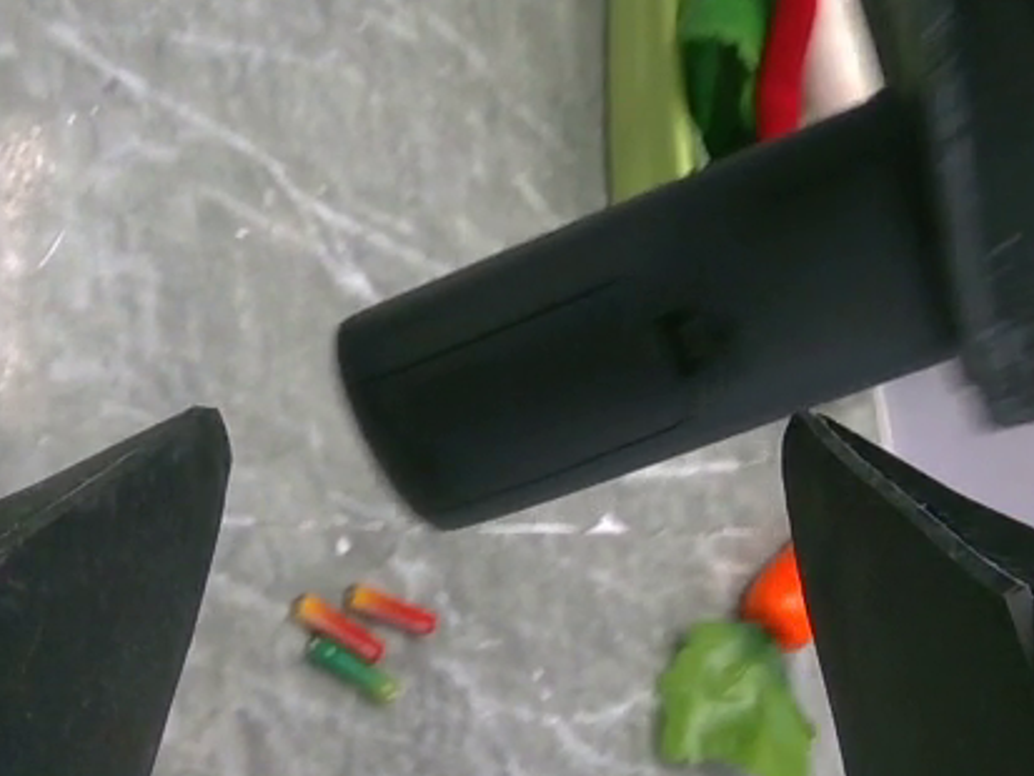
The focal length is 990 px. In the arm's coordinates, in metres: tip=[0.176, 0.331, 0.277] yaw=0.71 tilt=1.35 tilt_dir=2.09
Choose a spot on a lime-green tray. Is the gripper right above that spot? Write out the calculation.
Lime-green tray: pixel (652, 141)
Where the gripper would land: (27, 598)
Gap right in the picture ≈ 0.264 m
Gap up in the picture ≈ 0.267 m
Picture right, in the arm's axes = (cos(yaw), sin(yaw)) = (cos(0.71), sin(0.71)) = (0.758, 0.652)
Picture up, in the arm's axes = (-sin(yaw), cos(yaw)) = (-0.652, 0.758)
Move = gap right * picture right + gap up * picture up = 0.264 * (0.758, 0.652) + 0.267 * (-0.652, 0.758) = (0.026, 0.375) m
Goal = tip + move = (0.176, 0.331) + (0.026, 0.375) = (0.202, 0.706) m
Distance to move = sqrt(0.026^2 + 0.375^2) = 0.376 m
Lined up (within 0.02 m)? 0.376 >= 0.02, so no
